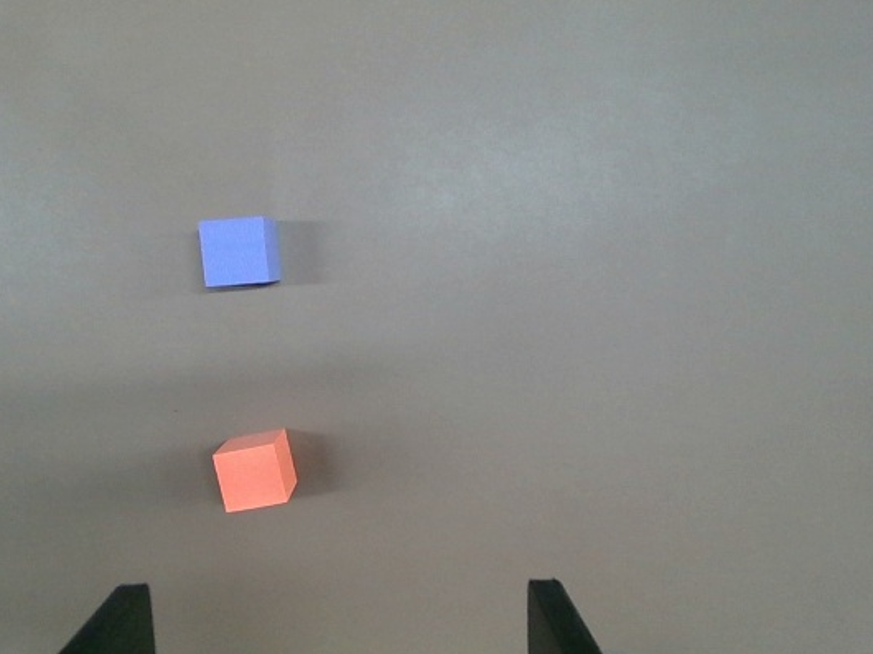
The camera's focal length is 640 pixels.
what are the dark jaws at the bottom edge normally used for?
gripping and picking things up
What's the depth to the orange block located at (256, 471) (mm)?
618 mm
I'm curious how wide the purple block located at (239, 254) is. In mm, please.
74 mm
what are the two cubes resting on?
both cubes are sitting on a plain grey surface.
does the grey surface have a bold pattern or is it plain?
plain, no bold pattern
